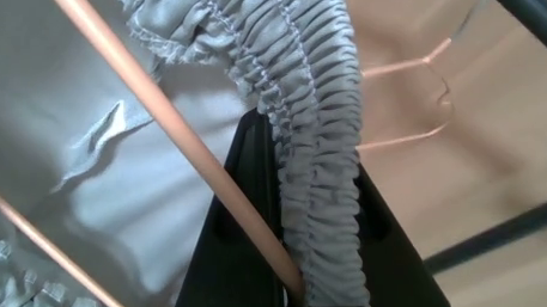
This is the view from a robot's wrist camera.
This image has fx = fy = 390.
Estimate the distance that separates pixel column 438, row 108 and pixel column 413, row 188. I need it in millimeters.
About 175 millimeters apart.

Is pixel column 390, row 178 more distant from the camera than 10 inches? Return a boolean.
True

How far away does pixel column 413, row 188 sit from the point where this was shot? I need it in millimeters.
700 millimeters, roughly.

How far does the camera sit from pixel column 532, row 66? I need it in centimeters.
Depth: 50.1 centimeters.

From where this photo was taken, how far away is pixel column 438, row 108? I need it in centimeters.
Close to 58.2 centimeters.

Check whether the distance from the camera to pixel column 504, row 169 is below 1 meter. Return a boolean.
True

